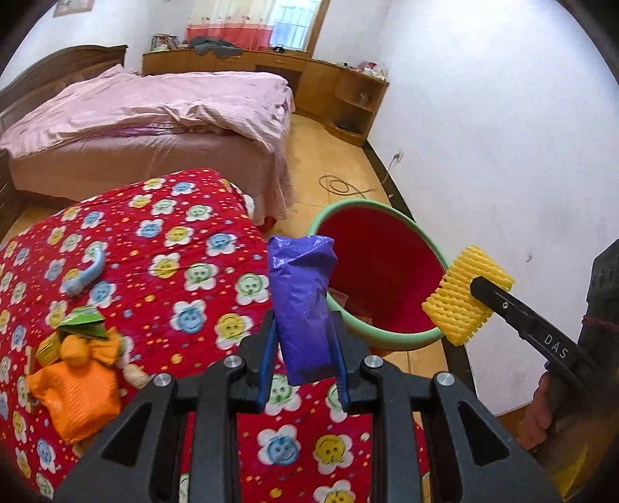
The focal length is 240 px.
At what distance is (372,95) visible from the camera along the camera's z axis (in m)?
2.068

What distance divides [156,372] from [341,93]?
2.852 metres

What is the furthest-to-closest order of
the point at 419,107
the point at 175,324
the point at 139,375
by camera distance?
the point at 419,107 > the point at 175,324 > the point at 139,375

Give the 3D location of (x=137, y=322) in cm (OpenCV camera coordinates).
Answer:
(-16.8, 6.6, 18.6)

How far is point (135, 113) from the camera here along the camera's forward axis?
2.154 feet

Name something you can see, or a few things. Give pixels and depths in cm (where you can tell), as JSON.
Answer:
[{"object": "bin", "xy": [387, 337], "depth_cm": 23.5}, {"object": "light blue tube", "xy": [87, 273]}, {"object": "cable", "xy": [341, 186]}, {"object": "bed", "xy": [155, 124], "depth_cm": 68.1}, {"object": "orange bag", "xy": [77, 391]}, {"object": "yellow sleeve", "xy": [466, 294], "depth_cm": 16.6}]

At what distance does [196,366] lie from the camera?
178 mm

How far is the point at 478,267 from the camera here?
16.7 cm

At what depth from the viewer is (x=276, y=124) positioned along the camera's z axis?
0.780 metres

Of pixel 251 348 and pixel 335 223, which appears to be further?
pixel 335 223

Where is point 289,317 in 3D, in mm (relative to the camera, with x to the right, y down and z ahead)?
(-8, 28, 106)

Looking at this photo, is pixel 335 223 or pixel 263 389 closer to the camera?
pixel 263 389

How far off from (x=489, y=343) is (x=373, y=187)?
4.622 ft

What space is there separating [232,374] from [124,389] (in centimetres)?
16.9

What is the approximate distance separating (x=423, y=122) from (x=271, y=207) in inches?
48.79

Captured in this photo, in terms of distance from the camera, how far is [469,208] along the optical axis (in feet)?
2.991

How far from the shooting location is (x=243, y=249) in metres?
0.278

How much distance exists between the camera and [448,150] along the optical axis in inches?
41.79
